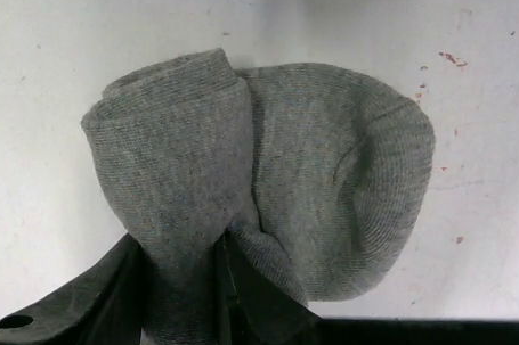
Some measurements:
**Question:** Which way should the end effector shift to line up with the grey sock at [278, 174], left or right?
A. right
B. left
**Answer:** A

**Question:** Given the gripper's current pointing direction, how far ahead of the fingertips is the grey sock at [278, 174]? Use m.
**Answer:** 0.012m

